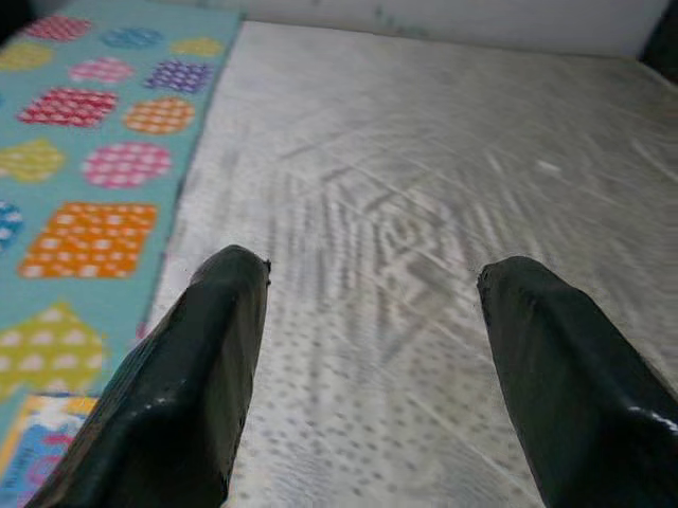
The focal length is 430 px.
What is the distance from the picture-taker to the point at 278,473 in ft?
1.273

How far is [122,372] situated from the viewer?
0.063m

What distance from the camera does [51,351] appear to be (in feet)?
1.453

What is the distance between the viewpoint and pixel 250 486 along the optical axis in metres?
0.378

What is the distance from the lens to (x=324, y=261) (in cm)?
58.1

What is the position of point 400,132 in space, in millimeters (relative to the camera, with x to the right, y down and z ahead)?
(123, -233, 854)

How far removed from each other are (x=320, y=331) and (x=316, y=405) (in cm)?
9.0

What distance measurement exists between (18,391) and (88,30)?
0.928m

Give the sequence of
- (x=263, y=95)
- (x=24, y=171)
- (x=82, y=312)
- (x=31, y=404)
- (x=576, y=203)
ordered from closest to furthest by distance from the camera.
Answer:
(x=31, y=404) < (x=82, y=312) < (x=24, y=171) < (x=576, y=203) < (x=263, y=95)

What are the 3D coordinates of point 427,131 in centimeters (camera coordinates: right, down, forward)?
(17.9, -24.0, 87.0)

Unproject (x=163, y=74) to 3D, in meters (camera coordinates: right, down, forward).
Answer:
(-0.368, -0.372, 0.908)

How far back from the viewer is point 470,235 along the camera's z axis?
0.652 metres

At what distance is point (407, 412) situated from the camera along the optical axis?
0.442 meters

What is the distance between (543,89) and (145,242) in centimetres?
103.2

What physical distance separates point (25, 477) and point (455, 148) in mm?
777

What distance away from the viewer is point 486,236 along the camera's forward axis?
654mm

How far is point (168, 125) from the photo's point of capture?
2.538 feet

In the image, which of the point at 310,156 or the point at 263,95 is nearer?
the point at 310,156

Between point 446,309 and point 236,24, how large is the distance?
3.302 feet

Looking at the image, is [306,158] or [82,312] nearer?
[82,312]

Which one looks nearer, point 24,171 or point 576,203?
point 24,171

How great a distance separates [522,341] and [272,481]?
0.366 metres

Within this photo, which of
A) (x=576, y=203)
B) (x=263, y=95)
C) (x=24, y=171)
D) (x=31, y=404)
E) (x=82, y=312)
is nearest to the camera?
(x=31, y=404)
